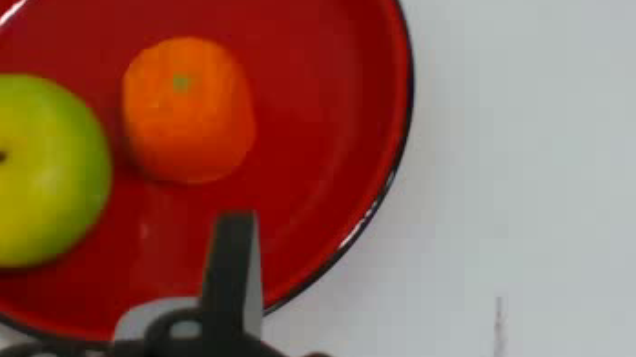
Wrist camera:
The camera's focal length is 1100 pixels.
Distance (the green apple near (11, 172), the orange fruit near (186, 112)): 76 mm
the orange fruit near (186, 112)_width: 58 mm
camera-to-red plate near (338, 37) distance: 523 mm
